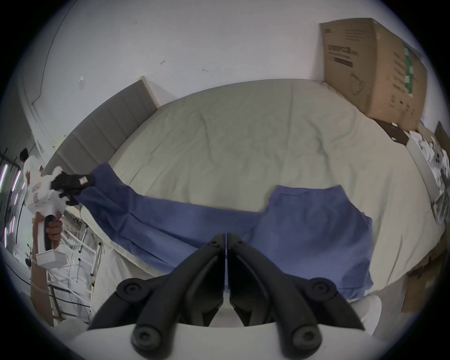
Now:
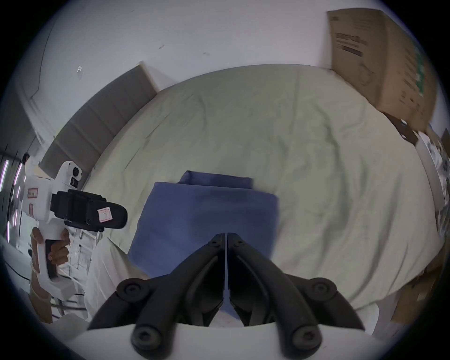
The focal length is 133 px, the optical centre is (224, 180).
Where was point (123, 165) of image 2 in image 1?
[128, 179]
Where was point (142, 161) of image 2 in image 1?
[148, 175]
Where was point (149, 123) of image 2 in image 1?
[152, 139]
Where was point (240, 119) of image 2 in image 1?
[239, 137]
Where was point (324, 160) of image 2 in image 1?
[315, 171]
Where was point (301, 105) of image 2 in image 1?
[295, 121]
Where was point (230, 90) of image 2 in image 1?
[228, 108]
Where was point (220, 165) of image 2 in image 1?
[222, 179]
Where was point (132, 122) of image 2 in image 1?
[134, 137]
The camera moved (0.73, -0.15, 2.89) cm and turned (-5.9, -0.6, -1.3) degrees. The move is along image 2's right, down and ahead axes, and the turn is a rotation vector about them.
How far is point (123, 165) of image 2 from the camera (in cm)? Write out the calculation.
Match in image 1: (128, 179)
Lens distortion: too large to triangulate
Depth by eye ≈ 39.9 cm
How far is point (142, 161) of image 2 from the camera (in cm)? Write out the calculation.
Match in image 1: (148, 175)
Lens distortion: too large to triangulate
Depth by eye ≈ 36.2 cm
